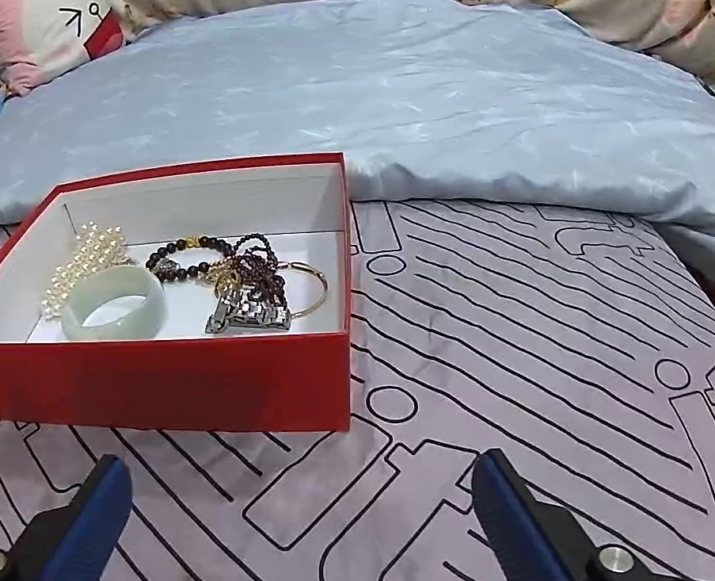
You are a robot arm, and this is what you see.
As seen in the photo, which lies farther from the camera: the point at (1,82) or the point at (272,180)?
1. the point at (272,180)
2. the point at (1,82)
2
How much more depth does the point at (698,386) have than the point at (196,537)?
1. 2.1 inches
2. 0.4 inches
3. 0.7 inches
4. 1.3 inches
1
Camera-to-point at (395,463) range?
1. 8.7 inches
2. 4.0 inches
1
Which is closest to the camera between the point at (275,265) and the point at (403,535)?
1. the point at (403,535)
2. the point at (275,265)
1
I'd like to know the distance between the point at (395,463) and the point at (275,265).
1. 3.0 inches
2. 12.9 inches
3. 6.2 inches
3
